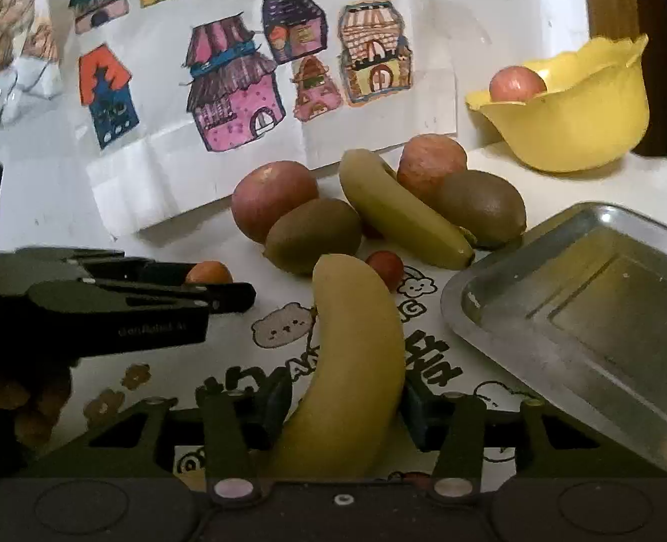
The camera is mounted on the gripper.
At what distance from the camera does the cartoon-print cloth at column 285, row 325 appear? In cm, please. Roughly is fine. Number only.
22
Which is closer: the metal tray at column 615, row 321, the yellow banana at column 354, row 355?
yellow banana
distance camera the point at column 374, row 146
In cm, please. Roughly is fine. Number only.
35
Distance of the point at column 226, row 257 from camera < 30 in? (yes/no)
Yes
